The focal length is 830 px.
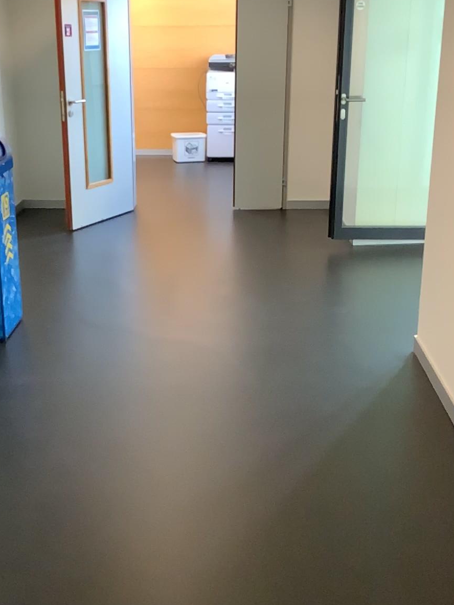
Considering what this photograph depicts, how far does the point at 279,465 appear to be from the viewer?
309 cm

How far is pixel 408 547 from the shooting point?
2.64 metres

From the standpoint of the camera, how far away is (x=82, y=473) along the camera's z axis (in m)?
3.02

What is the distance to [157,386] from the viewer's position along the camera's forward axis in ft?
12.3

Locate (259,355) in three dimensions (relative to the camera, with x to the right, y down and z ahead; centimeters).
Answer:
(16, 26, 411)

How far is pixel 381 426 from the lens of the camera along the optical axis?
3405 millimetres

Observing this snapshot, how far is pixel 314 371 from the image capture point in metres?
3.93

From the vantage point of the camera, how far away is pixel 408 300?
491 cm

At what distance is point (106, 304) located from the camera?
16.0 ft

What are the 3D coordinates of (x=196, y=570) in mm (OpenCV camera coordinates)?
(-91, 798, 2502)

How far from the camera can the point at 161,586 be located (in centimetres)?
243
